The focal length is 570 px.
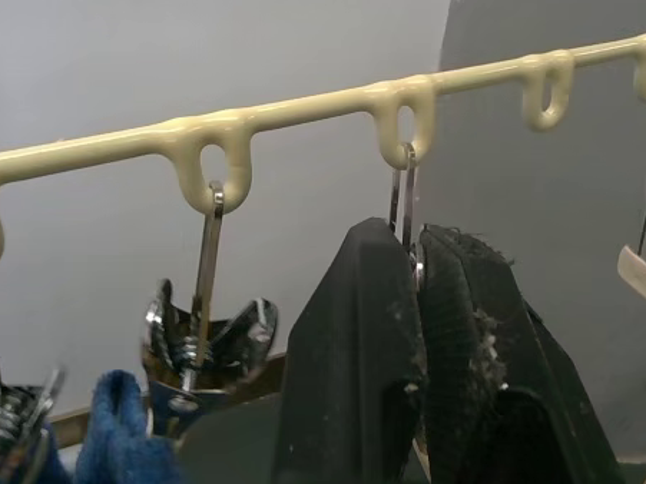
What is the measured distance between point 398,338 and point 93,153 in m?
0.07

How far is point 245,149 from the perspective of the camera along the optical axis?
114 millimetres

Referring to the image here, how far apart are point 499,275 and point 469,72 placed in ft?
0.21

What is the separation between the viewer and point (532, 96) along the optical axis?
13.7 cm

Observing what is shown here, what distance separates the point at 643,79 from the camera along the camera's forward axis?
0.499 ft

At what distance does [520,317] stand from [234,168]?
0.215 ft

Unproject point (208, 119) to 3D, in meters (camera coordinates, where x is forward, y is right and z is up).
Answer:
(0.110, -0.022, 0.024)

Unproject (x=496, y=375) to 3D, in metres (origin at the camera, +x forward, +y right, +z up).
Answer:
(0.064, 0.020, -0.015)

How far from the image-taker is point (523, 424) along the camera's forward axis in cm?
6.3

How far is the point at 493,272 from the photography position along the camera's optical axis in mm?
78

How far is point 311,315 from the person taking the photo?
7.6 cm

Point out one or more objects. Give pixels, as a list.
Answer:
- blue sock [121, 468]

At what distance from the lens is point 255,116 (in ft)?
0.37

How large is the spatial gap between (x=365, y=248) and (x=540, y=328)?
26 mm

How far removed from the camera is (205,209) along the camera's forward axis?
0.386 feet
